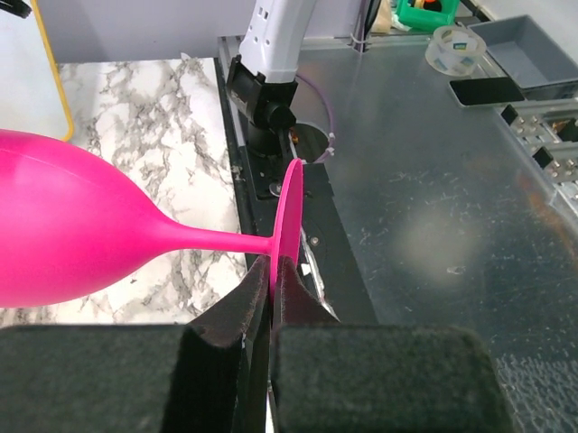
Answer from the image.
(1) Need depth of point (304, 122) from the camera.
Solution: Roughly 61.7 centimeters
(2) Find the depth of point (35, 55).
Solution: Roughly 46.8 centimeters
(3) Checking: how far is point (480, 140) from my camera right now?
Solution: Roughly 63.7 centimeters
(4) Give me the depth of point (549, 26).
Solution: Roughly 209.5 centimeters
